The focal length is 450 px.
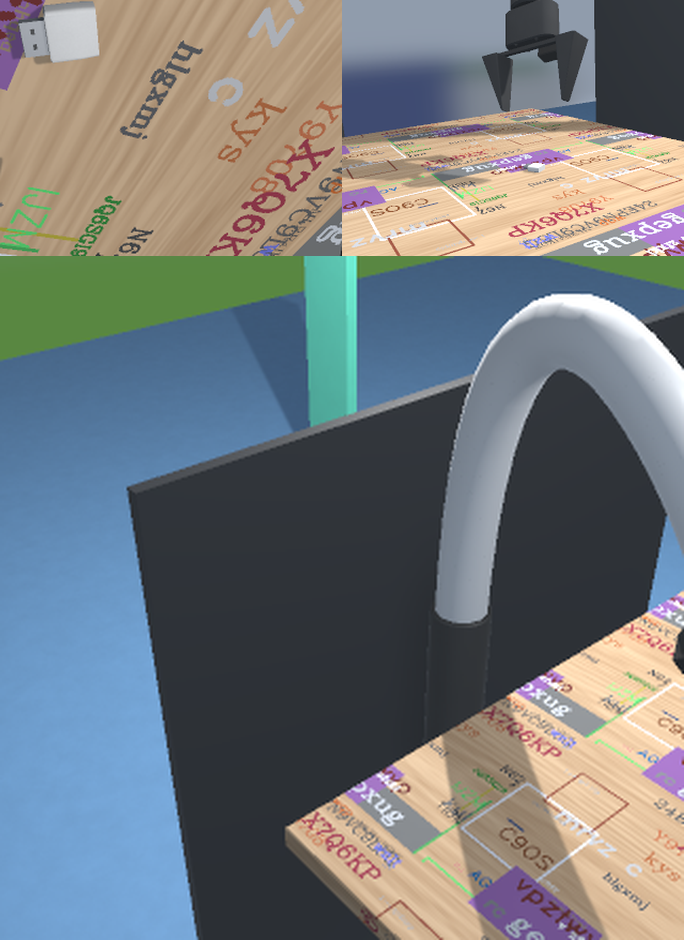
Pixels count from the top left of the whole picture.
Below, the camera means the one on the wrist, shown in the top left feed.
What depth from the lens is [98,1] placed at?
0.16m

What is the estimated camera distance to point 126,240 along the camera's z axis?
10.05 inches

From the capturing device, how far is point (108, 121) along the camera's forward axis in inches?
7.79

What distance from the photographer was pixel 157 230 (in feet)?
0.84

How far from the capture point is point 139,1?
0.17 metres

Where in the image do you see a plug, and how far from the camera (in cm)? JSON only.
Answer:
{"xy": [62, 32], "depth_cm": 15.6}

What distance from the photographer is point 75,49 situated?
0.16 m

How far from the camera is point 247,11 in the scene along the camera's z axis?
0.594ft
